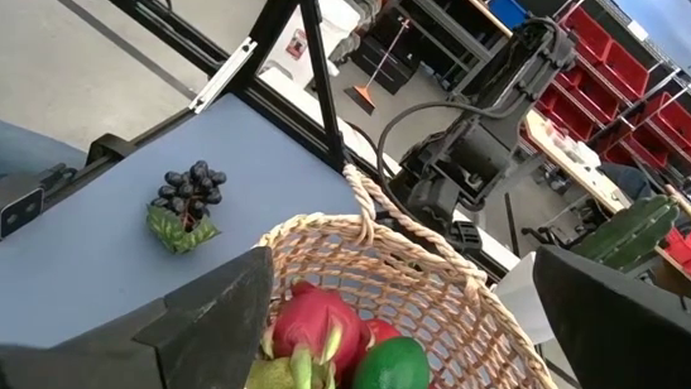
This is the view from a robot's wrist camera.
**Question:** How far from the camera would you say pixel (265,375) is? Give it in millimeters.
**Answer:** 334 mm

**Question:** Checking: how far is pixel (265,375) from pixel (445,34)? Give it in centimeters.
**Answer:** 383.4 cm

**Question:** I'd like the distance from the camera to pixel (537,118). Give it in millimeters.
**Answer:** 2669 mm

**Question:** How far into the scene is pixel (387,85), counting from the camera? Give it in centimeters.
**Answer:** 345.4 cm

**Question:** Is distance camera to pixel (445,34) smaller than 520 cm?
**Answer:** yes

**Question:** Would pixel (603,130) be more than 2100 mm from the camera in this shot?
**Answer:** yes

